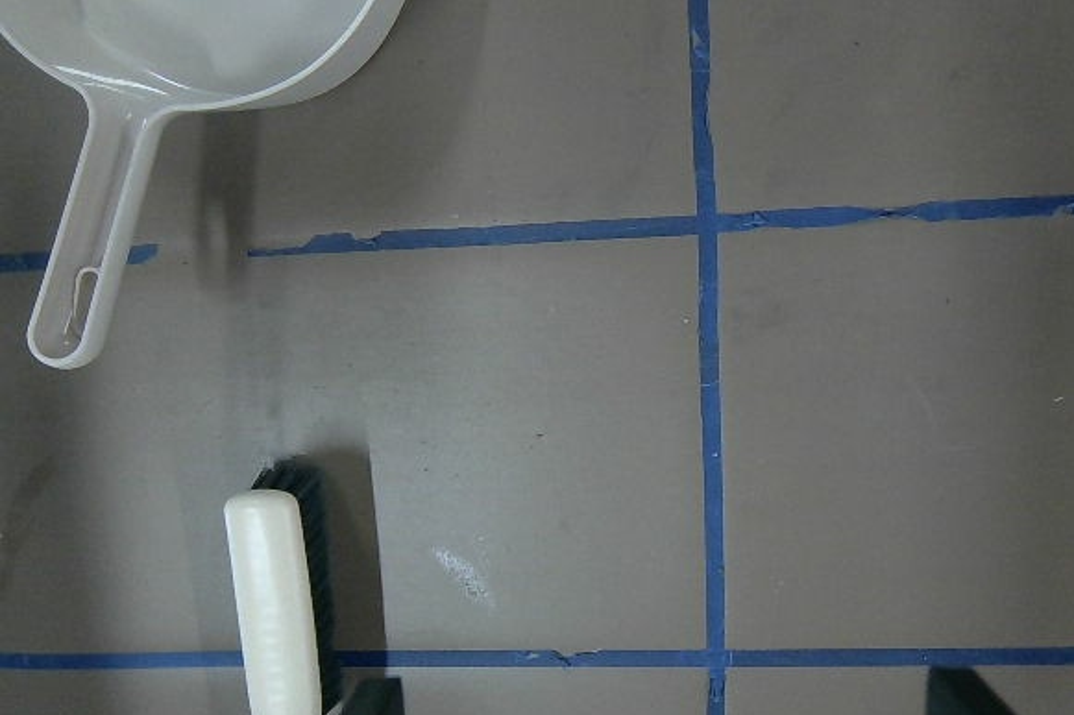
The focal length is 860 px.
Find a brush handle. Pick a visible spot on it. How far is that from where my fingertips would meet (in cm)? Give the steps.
Where the fingertips would meet: at (658, 691), depth ≈ 16.0 cm
Brush handle: at (272, 595), depth ≈ 44.1 cm
Forward = object depth − fingertip depth = 44.1 − 16.0 = 28.1 cm
Right of the fingertips ≈ -17.7 cm
Down from the fingertips ≈ 5.2 cm
Distance = √(forward² + right² + down²) = √(28.1² + (-17.7)² + 5.2²) = 33.6 cm
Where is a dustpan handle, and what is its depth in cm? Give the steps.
Position in the image: (80, 289)
Edge pixels: (61, 366), (127, 99)
Size in pixels = √((127 − 61)² + (366 − 99)²) = 275 px
Real size ≈ 13.0 cm
Distance = focal length × real size ÷ size in pixels = 860 × 13.0 ÷ 275 = 40.7 cm
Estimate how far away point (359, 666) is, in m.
0.501
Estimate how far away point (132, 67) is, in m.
0.455
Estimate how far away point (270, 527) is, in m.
0.439
